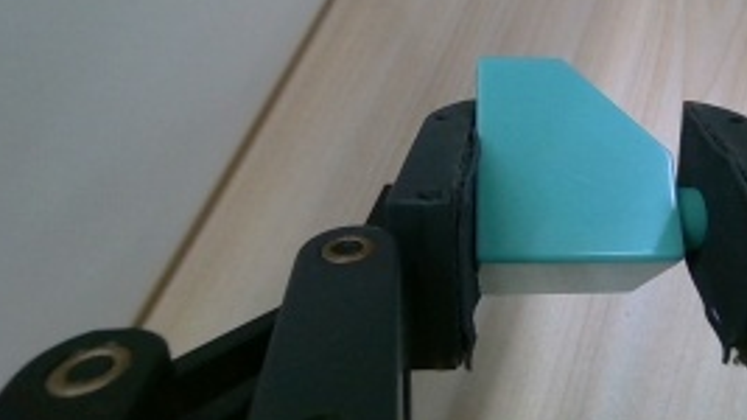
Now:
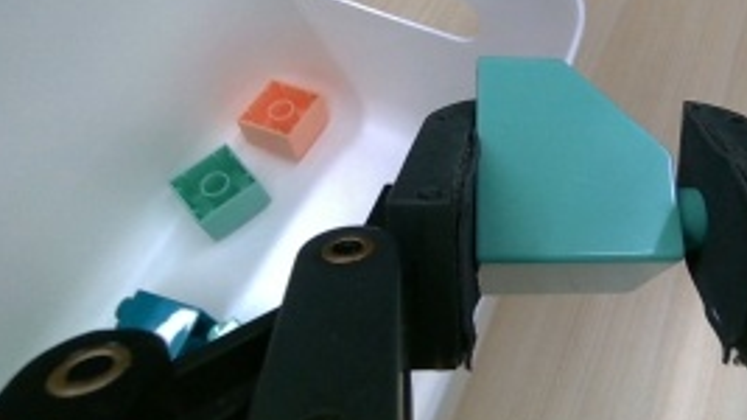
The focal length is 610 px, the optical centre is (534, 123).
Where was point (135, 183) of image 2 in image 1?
out of view
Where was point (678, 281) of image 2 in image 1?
[584, 34]
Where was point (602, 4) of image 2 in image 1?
out of view
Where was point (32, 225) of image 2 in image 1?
out of view
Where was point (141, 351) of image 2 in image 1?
on the gripper
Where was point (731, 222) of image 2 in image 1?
on the gripper
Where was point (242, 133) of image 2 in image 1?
out of view
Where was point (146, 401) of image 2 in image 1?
on the gripper
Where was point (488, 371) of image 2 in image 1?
[292, 148]
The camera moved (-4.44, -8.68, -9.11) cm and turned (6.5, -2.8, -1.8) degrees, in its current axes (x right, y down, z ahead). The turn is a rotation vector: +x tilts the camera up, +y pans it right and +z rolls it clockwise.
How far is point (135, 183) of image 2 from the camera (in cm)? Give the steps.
In image 1: out of view, so can't triangulate
Estimated depth ≈ 27.3 cm
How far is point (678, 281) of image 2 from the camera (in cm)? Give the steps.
In image 1: (584, 34)
Lens distortion: small
Corrected for the turn = (584, 34) rotated by (-6.5, 2.8, 1.8) degrees = (615, 106)
Shift in y = 106 - 281 = -175 px
Pixels from centre = 106 - 123 = -17 px
Depth = (focal length × move down - pixels from centre × move ahead) / shift = (610 × (-8.68) - (-17) × (-9.11)) / (-175) = (-5294.8 - 154.87) / (-175) = -5449.67 / (-175) = 31.1 cm
